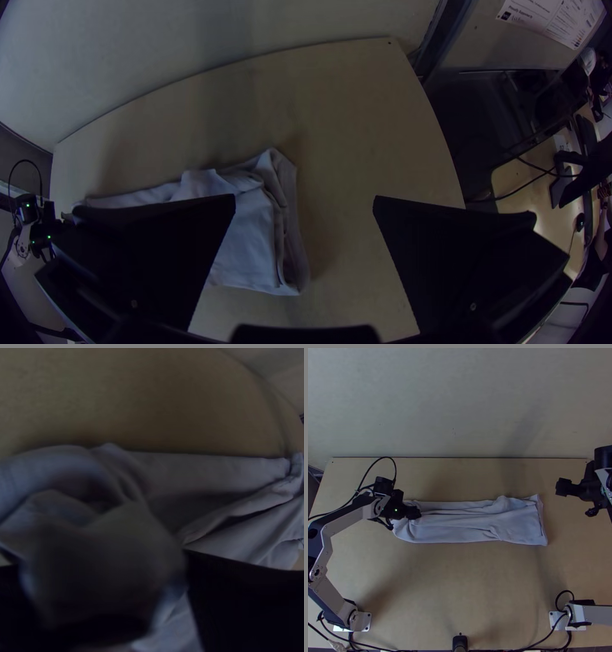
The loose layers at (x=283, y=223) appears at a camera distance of 11.5 in.
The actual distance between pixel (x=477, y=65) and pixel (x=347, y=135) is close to 24.4 in.
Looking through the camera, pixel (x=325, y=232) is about 11.8 in away.
